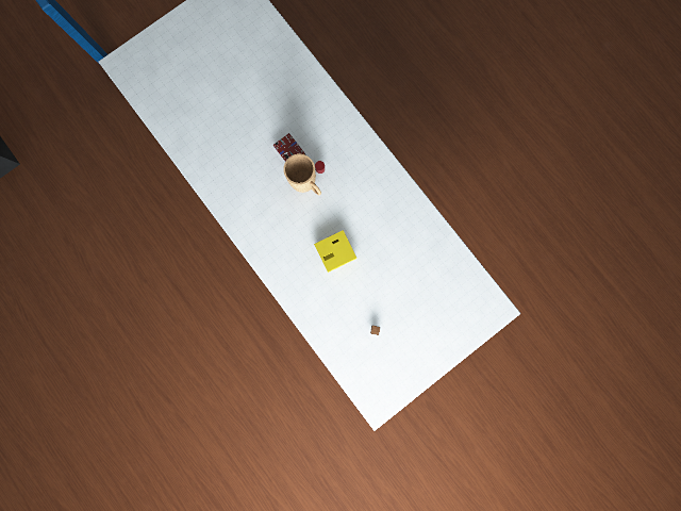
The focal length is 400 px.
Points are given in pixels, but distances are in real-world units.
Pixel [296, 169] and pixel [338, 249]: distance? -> 10.9 in
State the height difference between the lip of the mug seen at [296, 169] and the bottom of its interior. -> 4.2 in
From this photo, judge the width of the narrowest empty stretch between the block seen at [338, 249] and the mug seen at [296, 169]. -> 4.7 in
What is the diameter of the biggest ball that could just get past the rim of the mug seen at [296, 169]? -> 3.1 in
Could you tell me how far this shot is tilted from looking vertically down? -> 6 deg
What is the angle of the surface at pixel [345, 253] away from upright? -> 90 deg
